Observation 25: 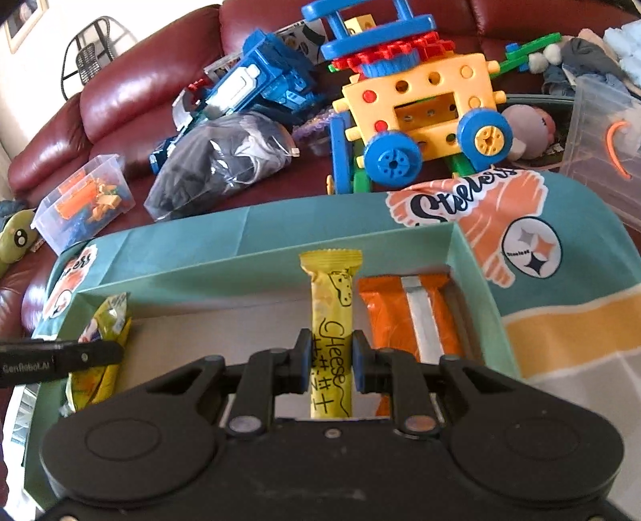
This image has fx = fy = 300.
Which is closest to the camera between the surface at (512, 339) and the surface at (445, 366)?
the surface at (445, 366)

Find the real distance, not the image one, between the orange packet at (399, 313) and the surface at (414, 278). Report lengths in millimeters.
36 millimetres

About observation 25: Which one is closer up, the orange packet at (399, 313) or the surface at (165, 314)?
the orange packet at (399, 313)

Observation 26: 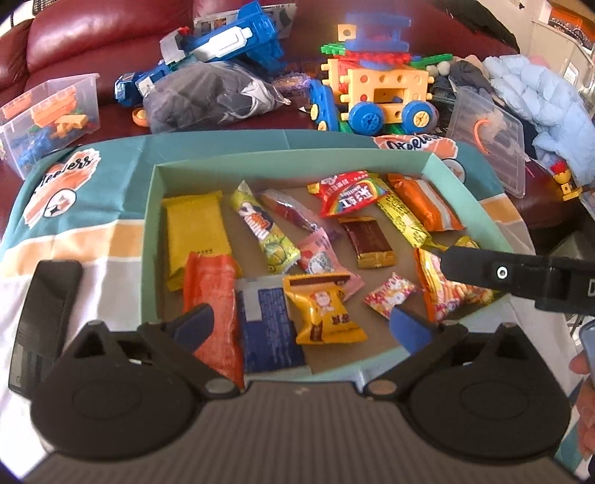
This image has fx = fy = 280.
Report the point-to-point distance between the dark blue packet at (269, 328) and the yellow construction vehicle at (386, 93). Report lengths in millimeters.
507 millimetres

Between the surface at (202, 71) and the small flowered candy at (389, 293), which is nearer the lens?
the small flowered candy at (389, 293)

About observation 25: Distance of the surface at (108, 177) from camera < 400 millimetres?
no

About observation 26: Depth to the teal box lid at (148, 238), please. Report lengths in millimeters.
215 millimetres

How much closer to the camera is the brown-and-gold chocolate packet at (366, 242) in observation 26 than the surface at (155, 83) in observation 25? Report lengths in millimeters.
398 millimetres

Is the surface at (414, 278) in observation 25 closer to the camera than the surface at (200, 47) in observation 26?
yes

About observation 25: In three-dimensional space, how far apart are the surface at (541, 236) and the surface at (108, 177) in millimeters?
788 millimetres

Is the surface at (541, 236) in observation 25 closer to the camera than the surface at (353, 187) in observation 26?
yes

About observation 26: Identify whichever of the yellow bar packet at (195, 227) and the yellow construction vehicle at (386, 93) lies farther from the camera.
the yellow construction vehicle

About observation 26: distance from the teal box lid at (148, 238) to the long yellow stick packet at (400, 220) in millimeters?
271 millimetres

